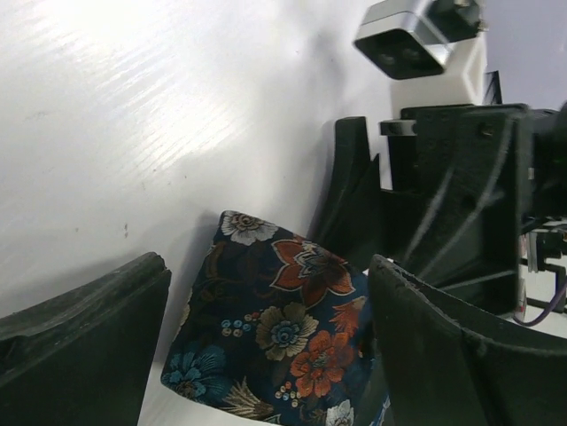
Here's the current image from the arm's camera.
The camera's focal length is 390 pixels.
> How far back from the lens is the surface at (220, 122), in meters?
About 0.191 m.
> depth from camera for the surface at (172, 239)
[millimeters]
About 170 mm.
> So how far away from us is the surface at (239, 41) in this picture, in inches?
About 7.9 in.
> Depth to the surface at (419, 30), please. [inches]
About 7.5 in.
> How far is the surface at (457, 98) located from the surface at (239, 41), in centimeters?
About 12.0 cm.
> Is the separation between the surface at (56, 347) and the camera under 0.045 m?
No.
